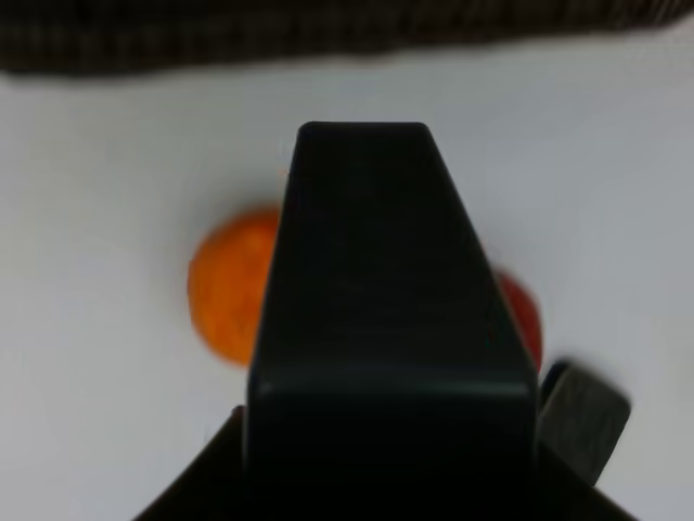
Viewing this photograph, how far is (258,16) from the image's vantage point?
1.013ft

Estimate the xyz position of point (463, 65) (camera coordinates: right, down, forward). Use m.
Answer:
(0.065, -0.106, 0.367)

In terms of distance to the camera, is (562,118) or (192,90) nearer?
(192,90)

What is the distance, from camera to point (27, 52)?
26.2cm

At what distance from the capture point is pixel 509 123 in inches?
14.80

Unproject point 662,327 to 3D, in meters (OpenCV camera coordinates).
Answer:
(0.200, 0.044, 0.420)

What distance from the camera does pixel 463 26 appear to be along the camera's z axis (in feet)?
1.11

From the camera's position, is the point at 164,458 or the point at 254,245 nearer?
the point at 254,245

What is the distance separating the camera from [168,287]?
0.35 m

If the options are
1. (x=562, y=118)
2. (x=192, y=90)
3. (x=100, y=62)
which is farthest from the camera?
(x=562, y=118)

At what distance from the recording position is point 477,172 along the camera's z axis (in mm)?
377

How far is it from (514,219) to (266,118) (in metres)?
0.15

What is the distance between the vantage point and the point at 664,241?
0.41 metres

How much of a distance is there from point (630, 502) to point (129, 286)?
34.2 cm

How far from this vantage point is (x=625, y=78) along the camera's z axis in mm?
388

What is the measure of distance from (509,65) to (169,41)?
184 mm

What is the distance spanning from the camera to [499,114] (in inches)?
14.72

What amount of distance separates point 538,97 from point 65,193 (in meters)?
0.26

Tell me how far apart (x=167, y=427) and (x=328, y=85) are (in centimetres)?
20.3

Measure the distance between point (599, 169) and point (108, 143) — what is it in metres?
0.28

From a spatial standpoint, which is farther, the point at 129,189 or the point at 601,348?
the point at 601,348

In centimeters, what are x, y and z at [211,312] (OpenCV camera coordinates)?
(-6.3, 2.6, 31.0)

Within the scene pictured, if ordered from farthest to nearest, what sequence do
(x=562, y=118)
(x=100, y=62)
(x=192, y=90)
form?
(x=562, y=118)
(x=192, y=90)
(x=100, y=62)
